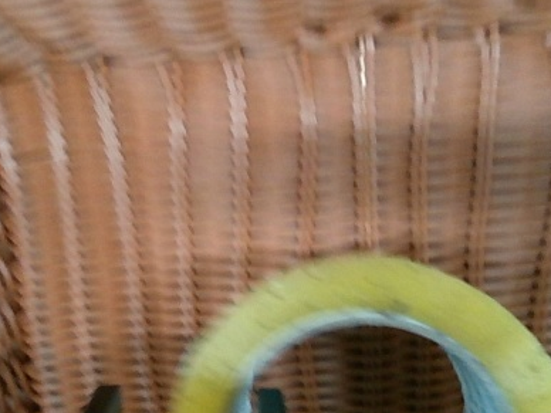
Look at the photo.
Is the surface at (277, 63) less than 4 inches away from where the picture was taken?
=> no
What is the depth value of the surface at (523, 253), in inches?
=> 8.2
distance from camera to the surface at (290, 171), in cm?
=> 20.3
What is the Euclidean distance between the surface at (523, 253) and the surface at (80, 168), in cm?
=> 16.5
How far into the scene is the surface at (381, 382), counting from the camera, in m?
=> 0.212
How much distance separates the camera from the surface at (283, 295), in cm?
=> 15.5
